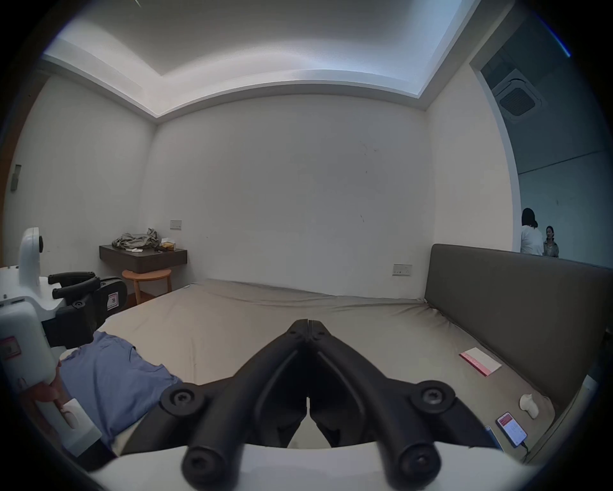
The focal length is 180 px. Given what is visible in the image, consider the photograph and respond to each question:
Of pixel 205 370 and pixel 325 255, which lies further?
pixel 325 255

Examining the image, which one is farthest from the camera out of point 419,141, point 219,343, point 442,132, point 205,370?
point 419,141

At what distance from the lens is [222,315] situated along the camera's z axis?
0.909 metres

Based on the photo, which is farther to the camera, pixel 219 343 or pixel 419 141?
pixel 419 141

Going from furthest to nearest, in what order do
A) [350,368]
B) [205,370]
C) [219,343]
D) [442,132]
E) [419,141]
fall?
[419,141] → [442,132] → [219,343] → [205,370] → [350,368]

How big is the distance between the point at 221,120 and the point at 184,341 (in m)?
1.955

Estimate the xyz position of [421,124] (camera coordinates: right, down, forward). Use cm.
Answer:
(114.0, -119.6, 128.9)

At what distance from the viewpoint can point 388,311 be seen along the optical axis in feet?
3.740

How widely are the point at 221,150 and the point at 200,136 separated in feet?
1.276

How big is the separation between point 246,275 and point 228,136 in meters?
1.347

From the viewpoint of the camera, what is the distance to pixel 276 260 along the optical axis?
148.5 cm

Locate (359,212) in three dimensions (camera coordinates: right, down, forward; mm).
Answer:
(423, -266, 1402)

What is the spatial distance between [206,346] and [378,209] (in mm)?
1457

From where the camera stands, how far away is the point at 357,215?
1404 millimetres

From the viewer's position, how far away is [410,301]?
4.343 feet

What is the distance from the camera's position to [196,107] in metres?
1.425

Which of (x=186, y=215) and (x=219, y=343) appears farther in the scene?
(x=186, y=215)

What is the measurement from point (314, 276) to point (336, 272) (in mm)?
184

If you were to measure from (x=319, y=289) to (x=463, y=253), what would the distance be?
111.6 cm

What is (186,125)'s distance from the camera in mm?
1508

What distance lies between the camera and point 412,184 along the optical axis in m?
1.343

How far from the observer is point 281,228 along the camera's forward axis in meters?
1.465

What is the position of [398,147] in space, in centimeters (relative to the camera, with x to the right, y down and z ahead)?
(82.3, -87.6, 133.3)
